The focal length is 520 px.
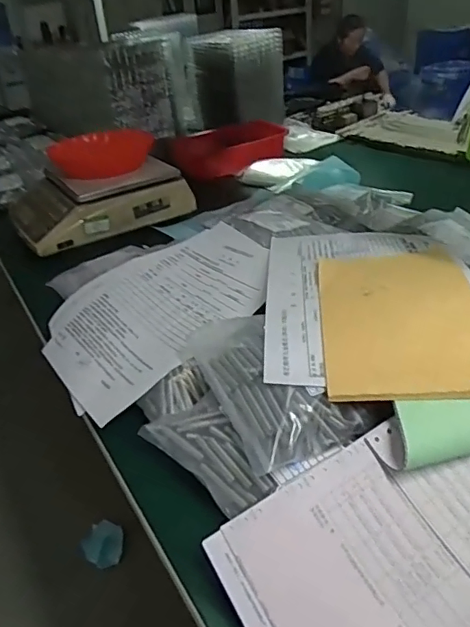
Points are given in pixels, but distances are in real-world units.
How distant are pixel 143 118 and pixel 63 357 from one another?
3.146ft

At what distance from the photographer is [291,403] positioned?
441mm

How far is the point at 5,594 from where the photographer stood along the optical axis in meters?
1.438

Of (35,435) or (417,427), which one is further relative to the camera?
(35,435)

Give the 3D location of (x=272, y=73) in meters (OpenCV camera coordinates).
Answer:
(0.113, -0.723, 1.535)

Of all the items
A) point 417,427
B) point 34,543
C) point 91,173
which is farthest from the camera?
point 34,543

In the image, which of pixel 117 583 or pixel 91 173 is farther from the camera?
pixel 117 583

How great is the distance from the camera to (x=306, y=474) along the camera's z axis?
16.98 inches

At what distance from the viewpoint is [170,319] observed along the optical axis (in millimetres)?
634

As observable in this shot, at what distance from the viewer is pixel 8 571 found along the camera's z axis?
1.440 metres

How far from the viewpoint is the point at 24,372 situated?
50.07 inches

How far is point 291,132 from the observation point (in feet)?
5.113

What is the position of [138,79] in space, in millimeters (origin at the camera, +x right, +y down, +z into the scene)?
(-255, -618, 1343)

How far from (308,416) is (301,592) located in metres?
0.154

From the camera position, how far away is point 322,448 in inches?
17.57

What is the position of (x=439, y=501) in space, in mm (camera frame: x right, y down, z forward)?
(161, 147, 418)

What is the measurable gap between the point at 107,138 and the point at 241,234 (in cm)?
63.2

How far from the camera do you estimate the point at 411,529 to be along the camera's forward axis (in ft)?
1.341

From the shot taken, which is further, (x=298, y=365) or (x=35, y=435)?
(x=35, y=435)

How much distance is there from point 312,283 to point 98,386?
0.264m

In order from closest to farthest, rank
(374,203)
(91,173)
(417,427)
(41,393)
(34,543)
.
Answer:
(417,427) → (374,203) → (91,173) → (41,393) → (34,543)

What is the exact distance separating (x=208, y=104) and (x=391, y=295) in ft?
4.359

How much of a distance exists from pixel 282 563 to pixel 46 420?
1.038 metres
